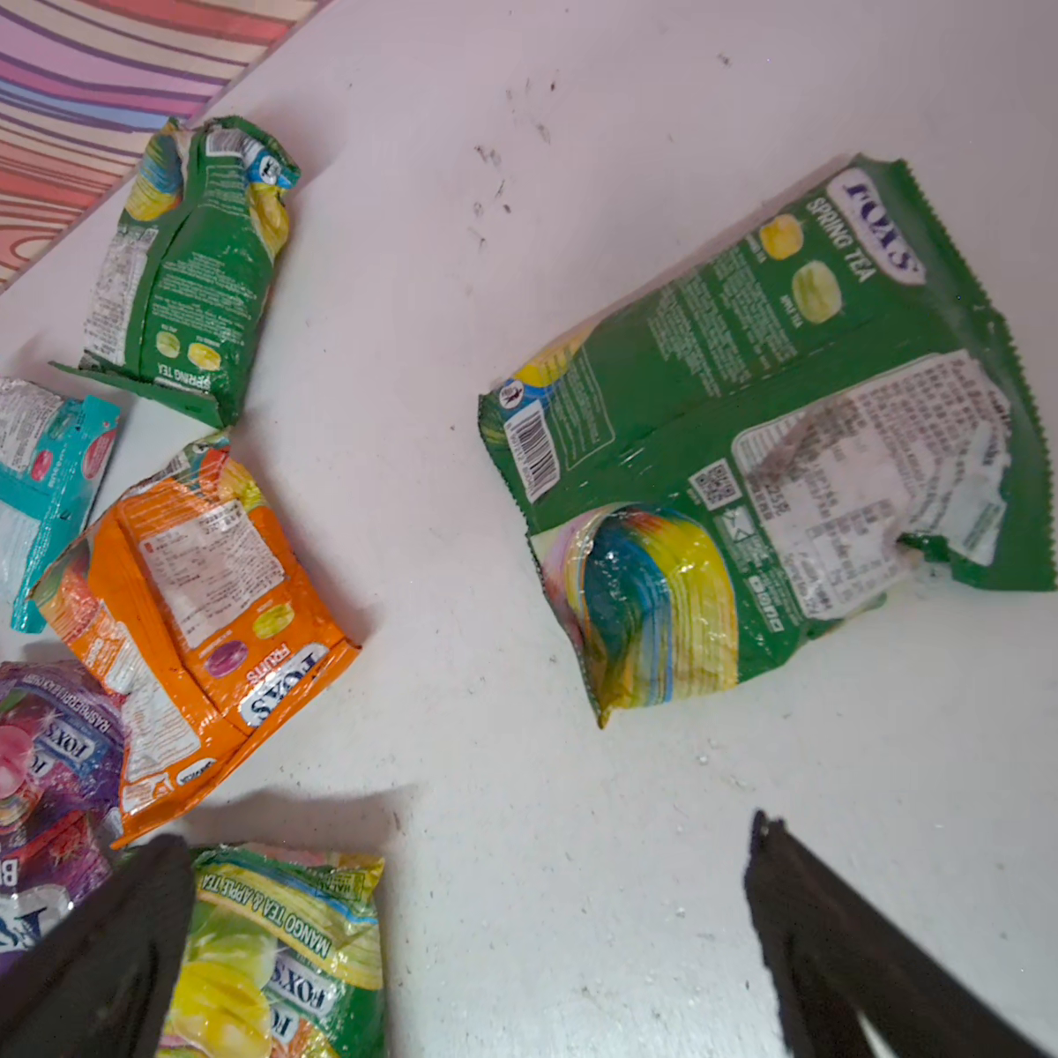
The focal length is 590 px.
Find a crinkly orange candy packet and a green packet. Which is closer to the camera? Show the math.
Crinkly orange candy packet: pixel (179, 600), depth: about 26.3 cm
Green packet: pixel (778, 435), depth: about 17.4 cm
Depths: 17.4 < 26.3
Answer: green packet
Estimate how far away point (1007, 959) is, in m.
0.16
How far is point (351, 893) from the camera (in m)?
0.23
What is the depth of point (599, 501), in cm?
20.4
